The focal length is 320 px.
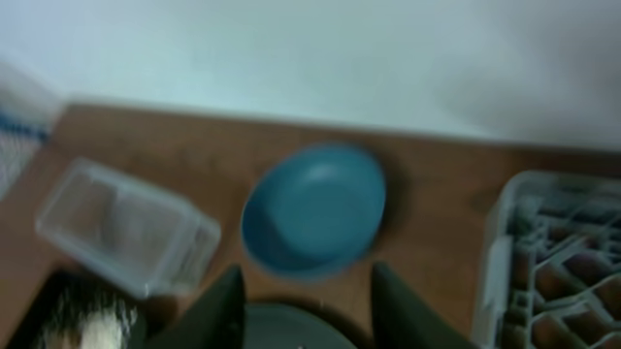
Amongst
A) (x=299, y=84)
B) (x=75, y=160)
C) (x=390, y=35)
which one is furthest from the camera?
(x=75, y=160)

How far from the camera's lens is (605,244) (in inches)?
12.49

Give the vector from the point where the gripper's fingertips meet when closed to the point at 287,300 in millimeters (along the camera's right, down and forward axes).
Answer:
(-27, 140, 336)

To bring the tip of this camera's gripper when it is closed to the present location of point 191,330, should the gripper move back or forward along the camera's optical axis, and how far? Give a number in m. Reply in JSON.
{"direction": "back", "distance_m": 0.034}

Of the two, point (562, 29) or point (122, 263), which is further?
point (122, 263)

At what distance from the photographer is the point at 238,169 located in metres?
0.569

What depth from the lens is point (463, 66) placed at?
0.327m

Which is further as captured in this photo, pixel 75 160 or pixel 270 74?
pixel 75 160

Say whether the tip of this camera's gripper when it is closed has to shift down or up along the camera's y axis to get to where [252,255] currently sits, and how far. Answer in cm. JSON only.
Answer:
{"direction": "down", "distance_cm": 7.4}

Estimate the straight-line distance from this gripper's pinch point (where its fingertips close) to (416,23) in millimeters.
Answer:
292

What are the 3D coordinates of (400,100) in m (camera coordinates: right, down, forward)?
(0.122, -0.095, 0.413)

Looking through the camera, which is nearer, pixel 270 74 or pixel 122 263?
pixel 270 74

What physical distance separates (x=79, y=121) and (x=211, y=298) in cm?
99.6

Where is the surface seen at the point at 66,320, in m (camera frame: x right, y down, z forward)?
(-0.423, 0.259, 0.547)

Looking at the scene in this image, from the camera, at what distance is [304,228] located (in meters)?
0.451

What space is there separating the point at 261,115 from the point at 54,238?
0.409m

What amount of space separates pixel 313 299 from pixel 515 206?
26.7 cm

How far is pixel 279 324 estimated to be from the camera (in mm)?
416

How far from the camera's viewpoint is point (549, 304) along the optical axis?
12.57 inches

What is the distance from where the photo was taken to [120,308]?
0.517 m

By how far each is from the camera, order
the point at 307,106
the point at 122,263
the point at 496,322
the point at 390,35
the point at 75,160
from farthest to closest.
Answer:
the point at 75,160, the point at 122,263, the point at 307,106, the point at 390,35, the point at 496,322

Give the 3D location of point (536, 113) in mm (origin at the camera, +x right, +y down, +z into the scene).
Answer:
(258, -67, 351)

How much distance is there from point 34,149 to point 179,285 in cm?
74.5

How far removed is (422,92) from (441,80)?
31 mm

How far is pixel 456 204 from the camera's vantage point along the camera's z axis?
406 mm

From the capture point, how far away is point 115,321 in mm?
509

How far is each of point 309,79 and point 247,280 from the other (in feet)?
1.003
